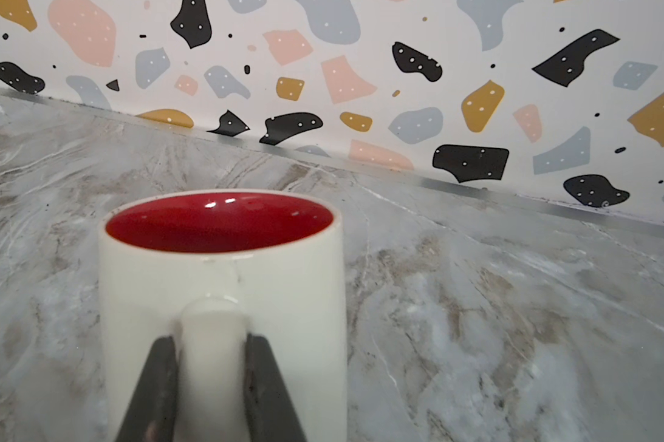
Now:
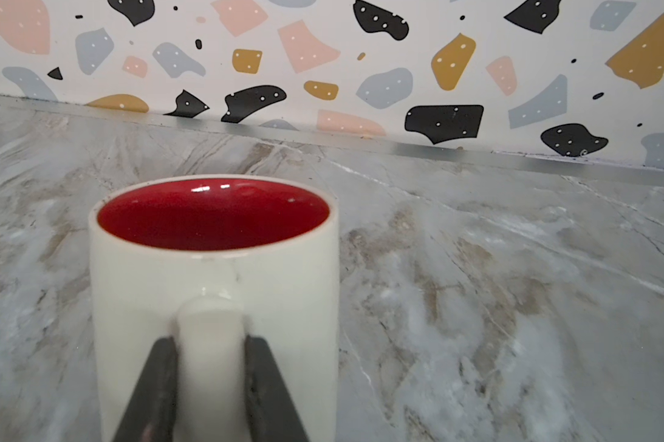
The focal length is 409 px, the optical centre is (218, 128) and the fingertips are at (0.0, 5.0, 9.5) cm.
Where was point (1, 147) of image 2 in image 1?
[64, 145]
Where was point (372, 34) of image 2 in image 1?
[408, 74]
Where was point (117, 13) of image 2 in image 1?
[177, 35]
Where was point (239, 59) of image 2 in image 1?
[282, 86]
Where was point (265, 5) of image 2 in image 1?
[311, 39]
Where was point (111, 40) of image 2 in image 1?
[168, 59]
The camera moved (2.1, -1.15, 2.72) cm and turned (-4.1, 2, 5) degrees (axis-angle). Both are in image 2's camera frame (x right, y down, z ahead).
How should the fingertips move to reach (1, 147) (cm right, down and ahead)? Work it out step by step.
In image 1: (64, 145)
Lens distortion: small
Corrected for the turn = (64, 145) rotated by (4.1, -2, -5) degrees = (49, 130)
Parallax in x = 49 − 1 = 48 px
Pixels from centre = 49 − 218 = -169 px
Depth = (focal length × move right − pixels from centre × move ahead) ÷ parallax = (409 × 2.1 − (-169) × 2.72) ÷ 48 = (858.9 − (-459.68)) ÷ 48 = 1318.58 ÷ 48 = 27.5 cm
Right of the camera = (x − centre x) × depth ÷ focal length = (1 − 218) × 27.5 ÷ 409 = -14.6 cm
Down from the camera = (y − centre y) × depth ÷ focal length = (147 − 128) × 27.5 ÷ 409 = 1.3 cm
From the fingertips = (right, down, depth) − fingertips = (-14.6, 1.3, 27.5) − (0.0, 5.0, 9.5) = (-14.6, -3.7, 18.0) cm
Is that point where the fingertips would close? no
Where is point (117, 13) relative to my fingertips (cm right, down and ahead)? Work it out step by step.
In image 1: (177, 35)
Lens distortion: small
Corrected for the turn = (177, 35) rotated by (4.1, -2, -5) degrees = (152, 8)
Parallax in x = 152 − 117 = 35 px
Pixels from centre = 152 − 218 = -66 px
Depth = (focal length × move right − pixels from centre × move ahead) ÷ parallax = (409 × 2.1 − (-66) × 2.72) ÷ 35 = (858.9 − (-179.52)) ÷ 35 = 1038.42 ÷ 35 = 29.7 cm
Right of the camera ≈ -7.3 cm
Down from the camera ≈ -7.9 cm
From the fingertips = (right, down, depth) − fingertips = (-7.3, -7.9, 29.7) − (0.0, 5.0, 9.5) = (-7.3, -12.9, 20.2) cm
Is that point where the fingertips would close? no
